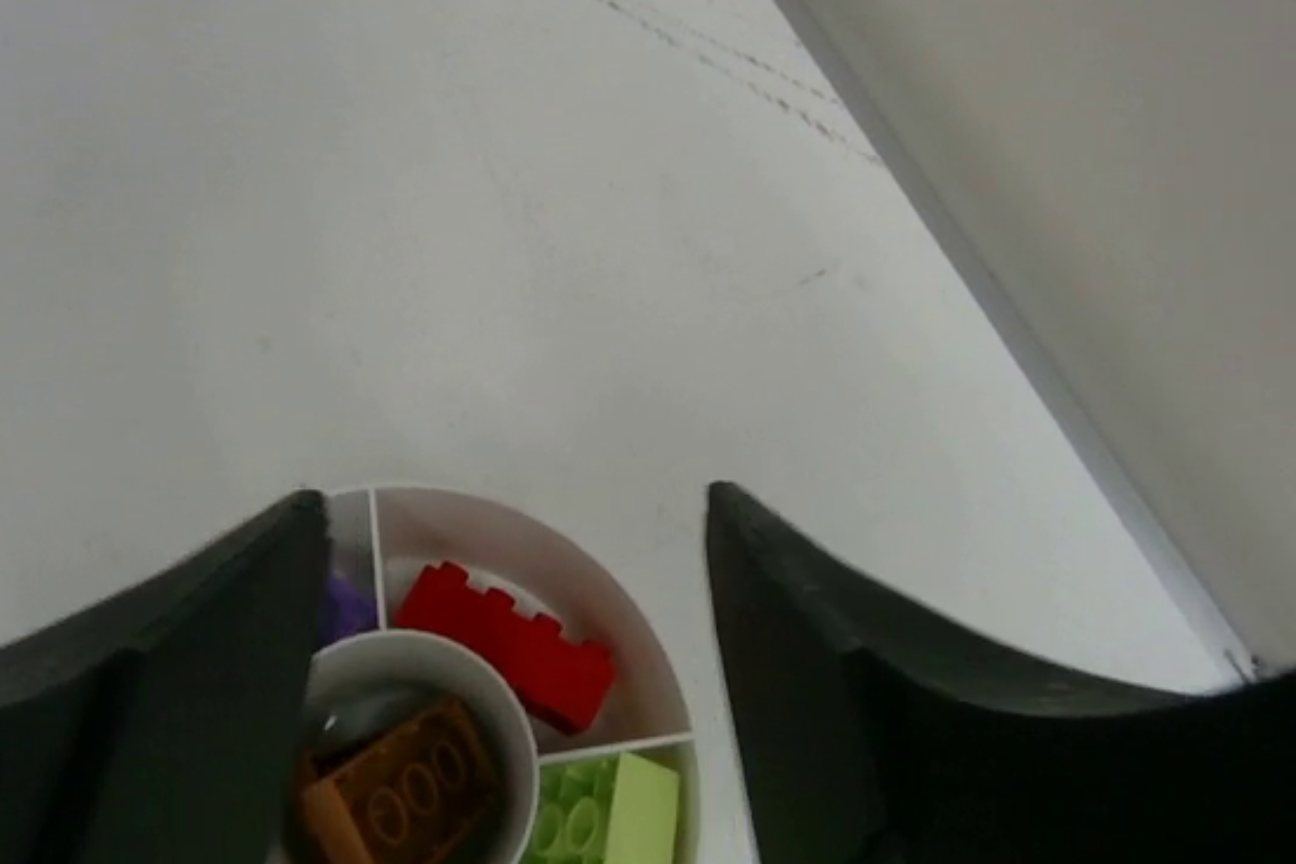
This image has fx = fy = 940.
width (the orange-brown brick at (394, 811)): 4 centimetres
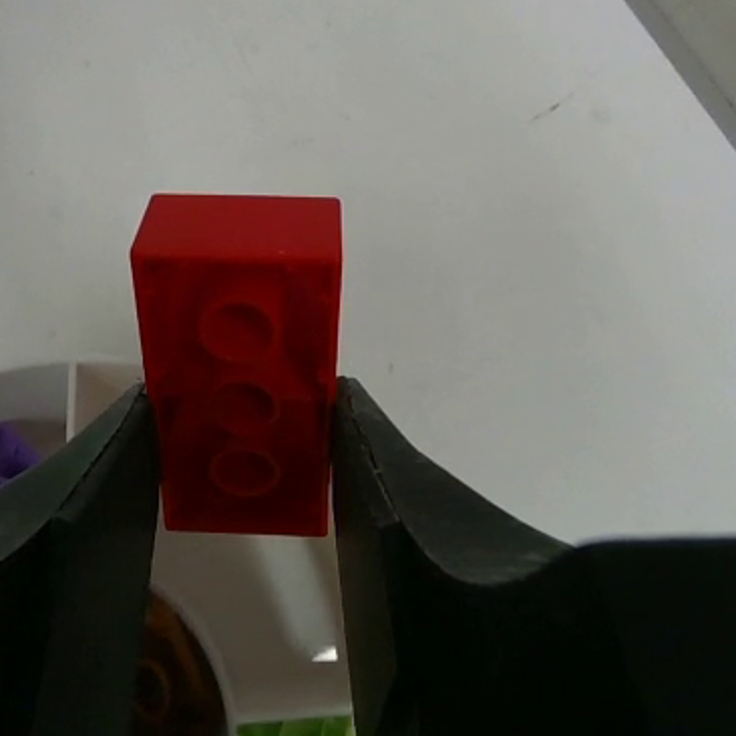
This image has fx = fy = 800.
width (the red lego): 3 centimetres
